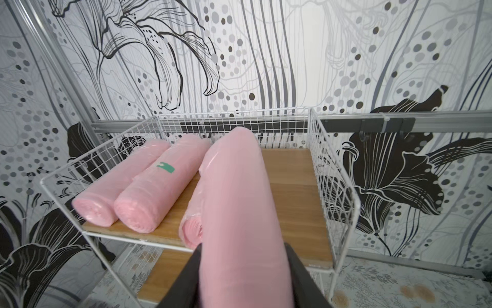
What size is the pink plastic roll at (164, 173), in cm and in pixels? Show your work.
Real size ≈ 14.2 cm
Endpoints: (127, 226), (193, 135)
Size in the image = sqrt((193 - 127)^2 + (226 - 135)^2) = 112 px
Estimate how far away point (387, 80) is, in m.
0.34
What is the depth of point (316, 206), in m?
0.20
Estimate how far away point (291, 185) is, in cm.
23.3
